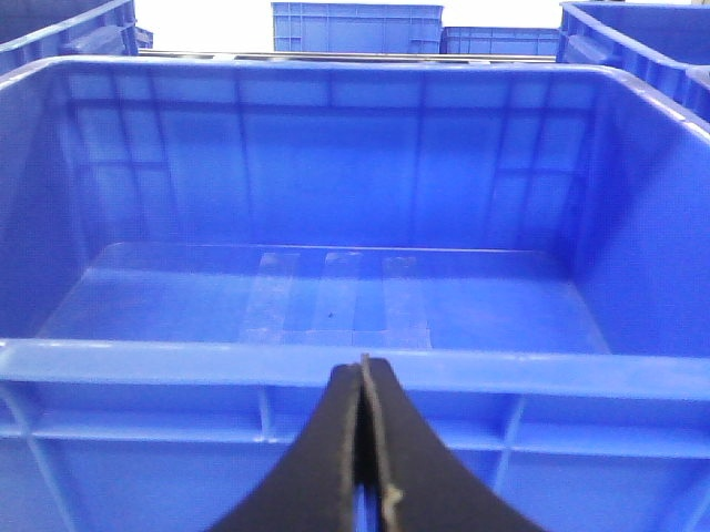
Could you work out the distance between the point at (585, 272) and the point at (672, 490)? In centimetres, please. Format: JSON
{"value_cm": 26.8}

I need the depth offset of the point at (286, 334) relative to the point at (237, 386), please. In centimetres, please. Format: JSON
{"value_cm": 24.1}

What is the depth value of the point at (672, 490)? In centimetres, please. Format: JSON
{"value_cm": 17.0}

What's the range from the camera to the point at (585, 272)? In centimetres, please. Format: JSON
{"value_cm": 41.9}

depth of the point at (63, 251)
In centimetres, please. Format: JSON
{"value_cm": 41.5}

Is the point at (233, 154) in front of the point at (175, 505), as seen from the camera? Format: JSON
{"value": false}

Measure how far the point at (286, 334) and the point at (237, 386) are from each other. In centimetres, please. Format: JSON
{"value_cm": 24.2}

